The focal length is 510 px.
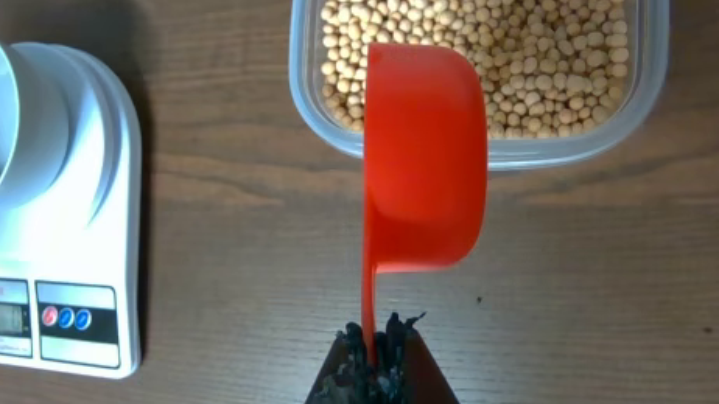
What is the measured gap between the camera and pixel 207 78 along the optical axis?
1.089ft

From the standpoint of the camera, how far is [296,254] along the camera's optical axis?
1.019ft

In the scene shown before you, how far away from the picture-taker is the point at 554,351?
0.877 ft

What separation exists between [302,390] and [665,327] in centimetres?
20.2

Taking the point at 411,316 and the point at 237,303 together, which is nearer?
the point at 411,316

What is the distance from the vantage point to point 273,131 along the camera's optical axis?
317 millimetres

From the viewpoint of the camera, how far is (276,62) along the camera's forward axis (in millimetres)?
318

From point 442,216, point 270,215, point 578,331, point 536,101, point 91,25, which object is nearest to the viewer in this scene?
point 442,216

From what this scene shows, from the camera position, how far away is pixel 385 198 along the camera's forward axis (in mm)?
100

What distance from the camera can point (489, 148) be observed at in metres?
0.216

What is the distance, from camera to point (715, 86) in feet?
0.817

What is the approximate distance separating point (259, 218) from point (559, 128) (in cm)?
18.5

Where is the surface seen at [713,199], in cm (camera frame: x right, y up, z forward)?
(17.6, 0.1, 24.8)

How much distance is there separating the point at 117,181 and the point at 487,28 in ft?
0.793

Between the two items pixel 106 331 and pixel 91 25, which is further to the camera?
pixel 91 25

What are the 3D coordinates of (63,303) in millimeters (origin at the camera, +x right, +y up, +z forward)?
(-197, -68, 336)

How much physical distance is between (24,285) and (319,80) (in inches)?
10.27

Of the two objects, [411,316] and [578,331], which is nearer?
[578,331]

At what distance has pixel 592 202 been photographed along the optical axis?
264mm

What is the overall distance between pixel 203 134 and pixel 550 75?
0.218 metres

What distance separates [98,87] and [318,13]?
167 millimetres

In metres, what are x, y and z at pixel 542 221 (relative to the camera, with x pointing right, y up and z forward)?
(0.098, -0.010, 0.271)

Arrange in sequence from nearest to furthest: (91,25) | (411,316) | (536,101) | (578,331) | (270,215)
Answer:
(536,101), (578,331), (411,316), (270,215), (91,25)
